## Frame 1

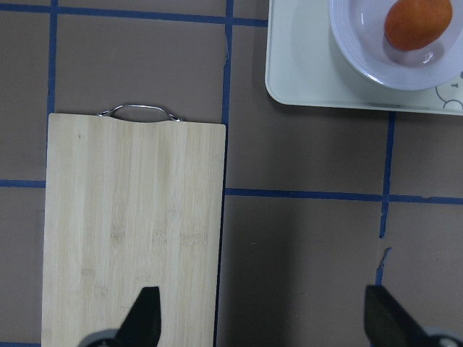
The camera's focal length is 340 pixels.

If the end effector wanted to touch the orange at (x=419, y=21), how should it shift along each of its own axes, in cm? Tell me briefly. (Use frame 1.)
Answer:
I'd say 20.8 cm right, 21.2 cm up and 26.6 cm forward.
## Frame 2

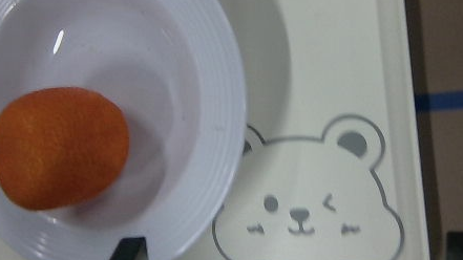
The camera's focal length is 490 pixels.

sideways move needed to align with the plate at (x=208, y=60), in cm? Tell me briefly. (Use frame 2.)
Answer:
Roughly 4.0 cm left.
